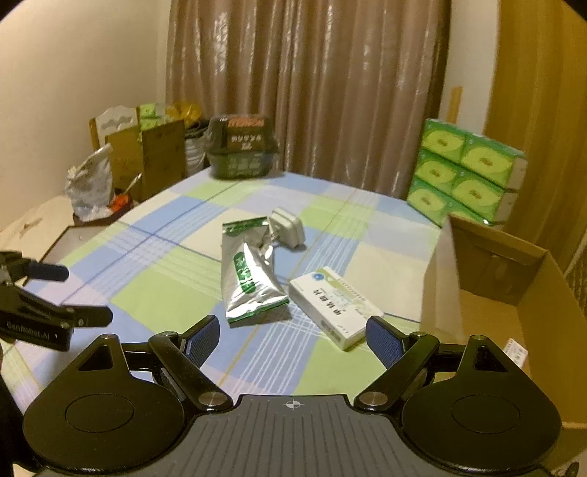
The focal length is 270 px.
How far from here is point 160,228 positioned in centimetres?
49.9

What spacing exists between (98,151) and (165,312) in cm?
104.2

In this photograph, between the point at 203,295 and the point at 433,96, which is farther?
the point at 433,96

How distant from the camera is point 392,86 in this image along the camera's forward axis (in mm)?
1195

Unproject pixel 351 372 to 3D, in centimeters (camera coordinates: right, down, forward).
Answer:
(6.7, 13.4, 28.8)

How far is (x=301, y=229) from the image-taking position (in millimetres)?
463

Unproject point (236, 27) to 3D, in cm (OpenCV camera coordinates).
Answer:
(-34.0, -139.0, 123.1)

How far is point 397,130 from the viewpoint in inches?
51.19

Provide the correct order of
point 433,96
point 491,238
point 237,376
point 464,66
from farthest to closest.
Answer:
1. point 433,96
2. point 464,66
3. point 491,238
4. point 237,376

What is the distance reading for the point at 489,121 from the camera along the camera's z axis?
19.96 inches

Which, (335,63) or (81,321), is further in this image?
(335,63)

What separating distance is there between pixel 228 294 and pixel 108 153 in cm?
108.4

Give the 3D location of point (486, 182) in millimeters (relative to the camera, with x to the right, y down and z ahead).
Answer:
(406, -151, 455)

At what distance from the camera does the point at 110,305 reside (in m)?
0.325

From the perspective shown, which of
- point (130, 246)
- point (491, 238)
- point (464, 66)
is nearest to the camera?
point (491, 238)

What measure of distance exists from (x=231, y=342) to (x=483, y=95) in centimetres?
82.7

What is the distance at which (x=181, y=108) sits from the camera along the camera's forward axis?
1452 millimetres

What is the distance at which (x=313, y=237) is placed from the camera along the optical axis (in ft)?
1.696

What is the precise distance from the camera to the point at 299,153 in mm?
1558

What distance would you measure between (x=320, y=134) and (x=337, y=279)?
130.0 cm

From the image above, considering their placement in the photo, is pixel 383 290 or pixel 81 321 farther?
pixel 383 290

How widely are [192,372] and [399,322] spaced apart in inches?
13.60

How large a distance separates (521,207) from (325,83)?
1.170 metres
